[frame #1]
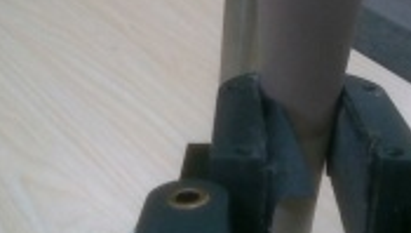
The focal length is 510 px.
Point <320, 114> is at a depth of 93 millimetres.
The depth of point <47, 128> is 464 millimetres.
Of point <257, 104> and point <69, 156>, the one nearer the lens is point <257, 104>.
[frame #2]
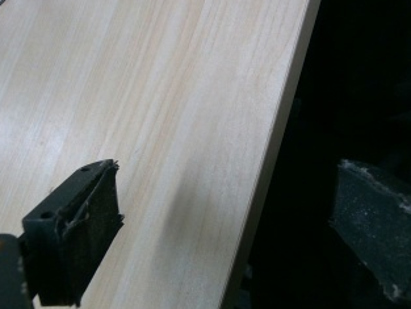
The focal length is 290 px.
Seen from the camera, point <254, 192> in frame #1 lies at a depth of 77 millimetres.
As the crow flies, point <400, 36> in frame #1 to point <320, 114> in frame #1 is 1910 millimetres.
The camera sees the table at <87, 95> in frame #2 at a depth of 153 millimetres.
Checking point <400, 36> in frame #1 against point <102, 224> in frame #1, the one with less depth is point <102, 224> in frame #1.
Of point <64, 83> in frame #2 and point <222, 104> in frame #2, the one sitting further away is point <64, 83> in frame #2.
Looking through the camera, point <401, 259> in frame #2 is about 65 millimetres away.
